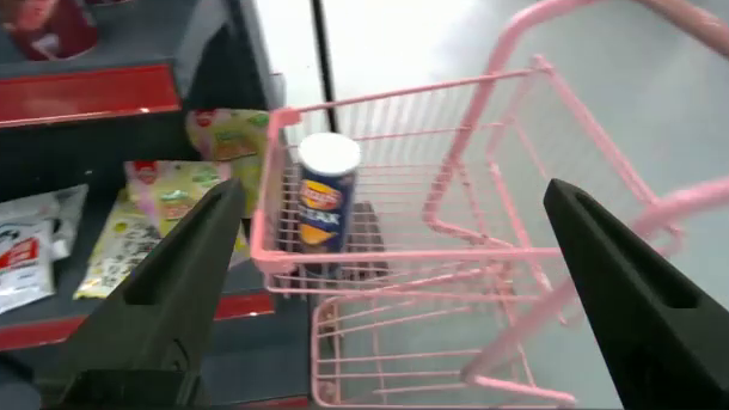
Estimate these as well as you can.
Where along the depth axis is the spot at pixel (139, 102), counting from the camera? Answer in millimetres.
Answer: 363 millimetres
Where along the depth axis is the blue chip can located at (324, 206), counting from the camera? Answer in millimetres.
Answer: 461 millimetres
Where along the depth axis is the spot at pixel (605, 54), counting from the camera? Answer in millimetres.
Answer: 2222 millimetres
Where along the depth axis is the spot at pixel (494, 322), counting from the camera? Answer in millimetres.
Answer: 1153 millimetres
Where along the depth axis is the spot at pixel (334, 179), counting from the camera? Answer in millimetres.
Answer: 424 millimetres
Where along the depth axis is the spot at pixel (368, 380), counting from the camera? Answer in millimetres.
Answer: 1040 millimetres
